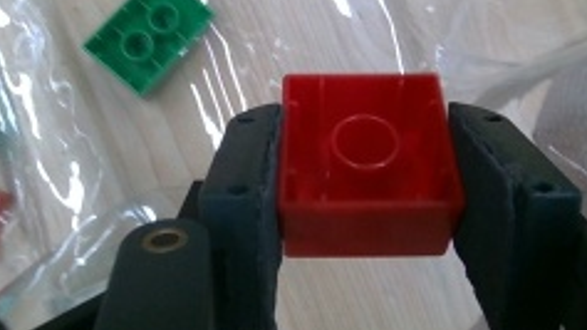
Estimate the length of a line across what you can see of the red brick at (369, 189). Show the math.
Physical span ≈ 3.6 cm
Edge pixels: (368, 76), (371, 257)
Span in pixels = √((371 − 368)² + (257 − 76)²) = 181 px
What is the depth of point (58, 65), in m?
0.24
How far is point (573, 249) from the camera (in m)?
0.07
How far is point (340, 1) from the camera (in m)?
0.27
